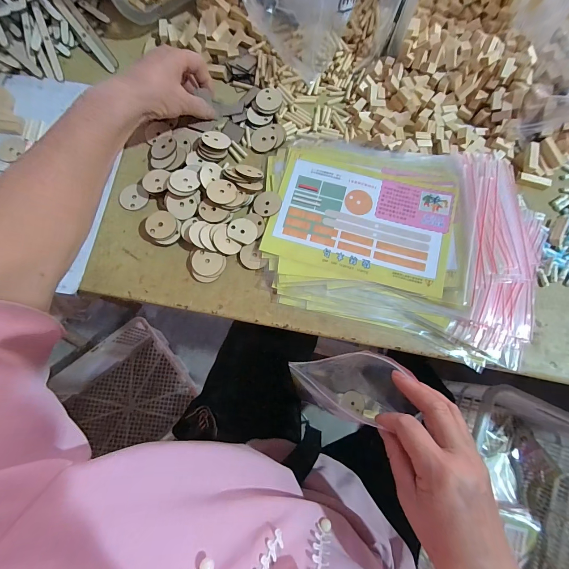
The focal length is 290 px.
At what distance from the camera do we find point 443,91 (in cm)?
38.8

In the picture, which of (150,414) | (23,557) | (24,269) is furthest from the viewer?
(150,414)

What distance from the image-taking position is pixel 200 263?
1.097 ft

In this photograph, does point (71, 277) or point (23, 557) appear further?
point (71, 277)

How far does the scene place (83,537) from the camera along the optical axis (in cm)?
17.1

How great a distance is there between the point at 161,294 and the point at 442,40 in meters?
0.485

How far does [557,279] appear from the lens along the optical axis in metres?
0.351

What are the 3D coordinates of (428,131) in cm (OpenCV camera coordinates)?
(19.4, -20.6, 38.8)

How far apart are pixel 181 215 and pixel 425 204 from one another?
29.7 cm

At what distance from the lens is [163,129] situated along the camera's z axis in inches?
14.99

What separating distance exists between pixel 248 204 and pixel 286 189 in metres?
0.050

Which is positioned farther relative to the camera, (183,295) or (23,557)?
(183,295)

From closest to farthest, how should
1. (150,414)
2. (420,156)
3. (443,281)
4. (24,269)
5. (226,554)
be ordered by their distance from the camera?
(226,554), (24,269), (443,281), (420,156), (150,414)

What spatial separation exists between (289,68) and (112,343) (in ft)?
2.987

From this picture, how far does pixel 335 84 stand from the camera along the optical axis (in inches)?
15.97

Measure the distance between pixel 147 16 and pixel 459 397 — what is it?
1112 mm

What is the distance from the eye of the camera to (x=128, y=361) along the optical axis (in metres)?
1.040

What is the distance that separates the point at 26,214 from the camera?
0.786 feet

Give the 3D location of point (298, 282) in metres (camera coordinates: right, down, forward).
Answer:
(0.016, -0.003, 0.334)

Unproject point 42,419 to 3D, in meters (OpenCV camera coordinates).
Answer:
(-0.180, 0.101, 0.214)

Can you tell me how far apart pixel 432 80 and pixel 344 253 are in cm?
27.1

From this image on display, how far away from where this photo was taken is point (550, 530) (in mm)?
852

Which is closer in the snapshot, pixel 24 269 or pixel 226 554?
pixel 226 554
